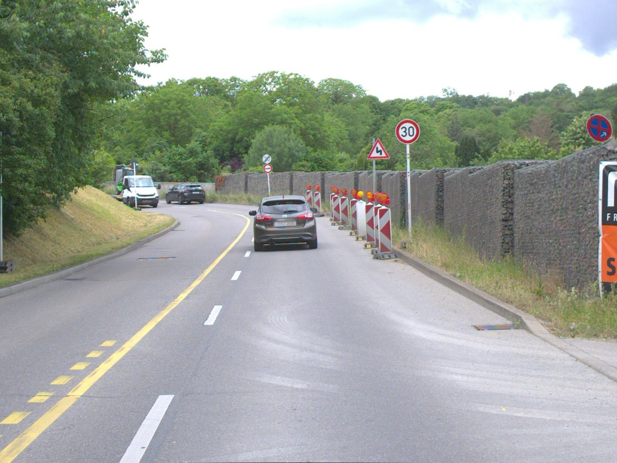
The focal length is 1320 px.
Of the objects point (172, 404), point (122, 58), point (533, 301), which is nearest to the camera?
point (172, 404)

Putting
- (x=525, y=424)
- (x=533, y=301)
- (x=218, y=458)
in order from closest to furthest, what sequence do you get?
(x=218, y=458), (x=525, y=424), (x=533, y=301)

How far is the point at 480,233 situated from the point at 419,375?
15453 millimetres

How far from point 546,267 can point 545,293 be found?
6.73 ft

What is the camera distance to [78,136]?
30.3 meters

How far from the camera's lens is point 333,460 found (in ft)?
26.4

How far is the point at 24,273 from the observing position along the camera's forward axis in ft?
89.3

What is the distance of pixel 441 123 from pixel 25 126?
9.87 metres

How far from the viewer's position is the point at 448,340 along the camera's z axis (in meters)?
14.5

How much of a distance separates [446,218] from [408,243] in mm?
2353

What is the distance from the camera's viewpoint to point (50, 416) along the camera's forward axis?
9.60 metres

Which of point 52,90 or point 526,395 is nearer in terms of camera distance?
point 526,395

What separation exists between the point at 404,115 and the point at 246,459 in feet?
80.1

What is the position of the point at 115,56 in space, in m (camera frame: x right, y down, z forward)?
(-4.43, -3.99, 30.20)

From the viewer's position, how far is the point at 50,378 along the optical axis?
11636 millimetres

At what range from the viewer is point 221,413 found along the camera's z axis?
9.68 metres

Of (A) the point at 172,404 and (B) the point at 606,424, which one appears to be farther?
(A) the point at 172,404

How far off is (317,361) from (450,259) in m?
12.6

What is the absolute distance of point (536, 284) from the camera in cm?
1876

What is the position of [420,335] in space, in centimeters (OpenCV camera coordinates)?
(127, 117, 1495)

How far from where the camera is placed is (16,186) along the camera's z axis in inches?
1046

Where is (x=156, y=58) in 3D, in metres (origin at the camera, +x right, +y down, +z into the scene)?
(-3.42, -3.87, 29.75)

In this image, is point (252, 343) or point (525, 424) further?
point (252, 343)
